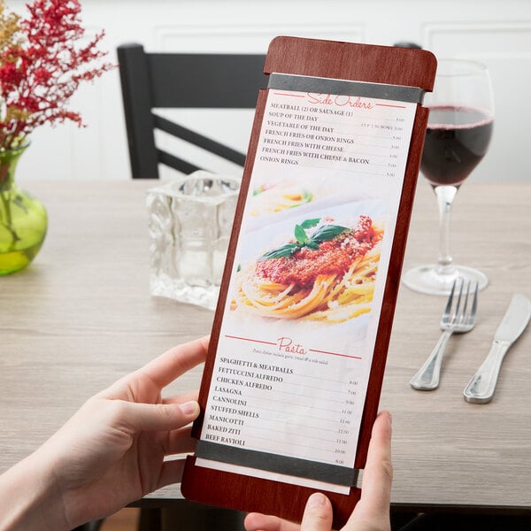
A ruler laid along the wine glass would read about 192 millimeters.
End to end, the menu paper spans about 264 millimeters.
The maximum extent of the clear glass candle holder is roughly 112 millimeters.
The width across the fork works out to 23 millimeters.
